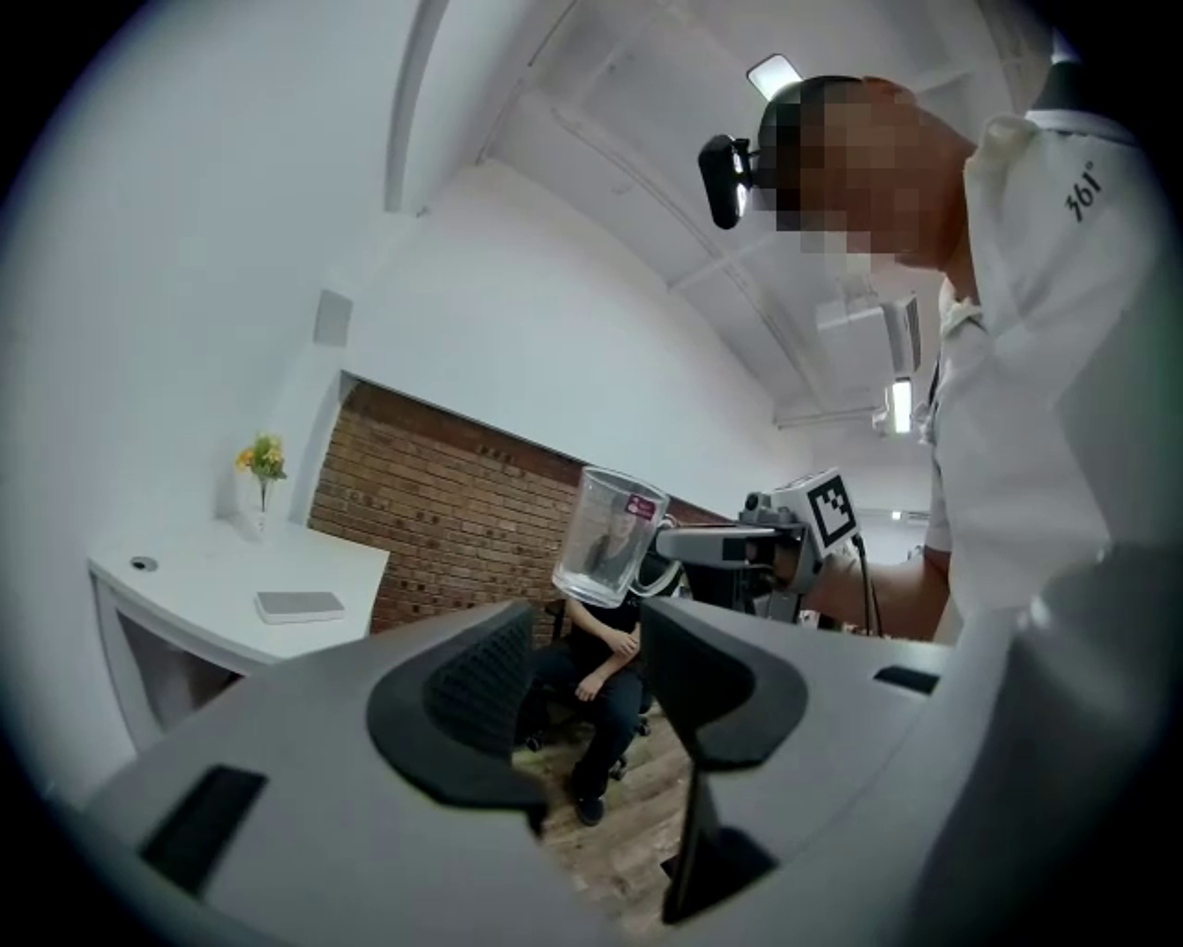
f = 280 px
Input: Longest visible extent of the cup? [cm] A rough figure will do. Leave out the unit.
Output: 10
Input: To pick up the cup, how wide is it across? [cm] A rough figure will do. Leave out the unit.
Output: 6
